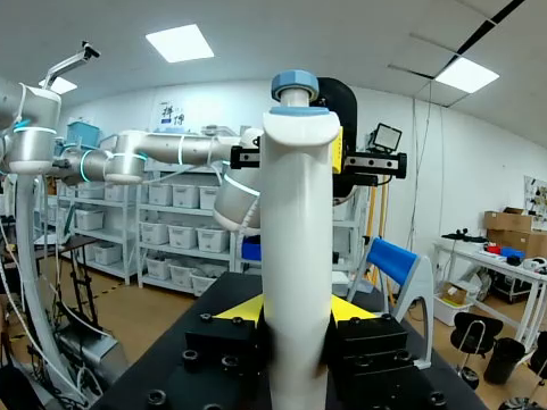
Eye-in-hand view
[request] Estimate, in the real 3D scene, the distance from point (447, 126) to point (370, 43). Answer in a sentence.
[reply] My estimate is 1.74 meters.
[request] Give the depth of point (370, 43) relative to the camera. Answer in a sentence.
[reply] Point (370, 43) sits about 1.74 meters away.
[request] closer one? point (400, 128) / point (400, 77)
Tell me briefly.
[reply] point (400, 77)
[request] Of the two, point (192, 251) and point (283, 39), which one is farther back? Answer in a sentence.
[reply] Point (192, 251) lies farther out.
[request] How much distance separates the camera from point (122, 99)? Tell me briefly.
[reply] Depth: 2.97 meters.
